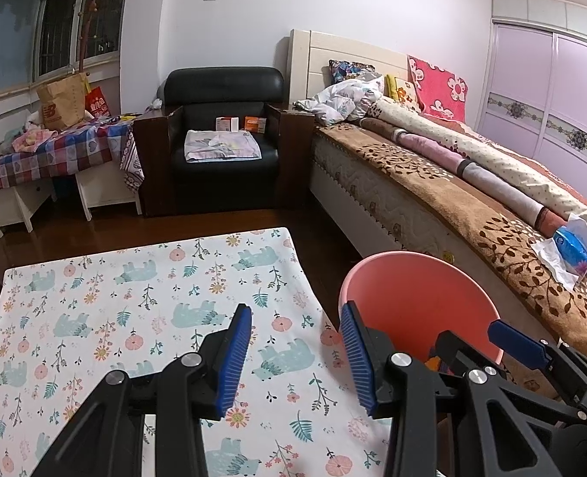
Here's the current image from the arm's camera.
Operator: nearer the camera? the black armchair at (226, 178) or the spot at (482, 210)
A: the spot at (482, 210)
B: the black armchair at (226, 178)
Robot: A
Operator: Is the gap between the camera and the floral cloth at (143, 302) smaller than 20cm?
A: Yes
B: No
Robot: B
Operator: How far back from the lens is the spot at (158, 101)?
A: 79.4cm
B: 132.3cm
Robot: B
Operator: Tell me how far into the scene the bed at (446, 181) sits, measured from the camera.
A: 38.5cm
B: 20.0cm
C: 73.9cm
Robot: C
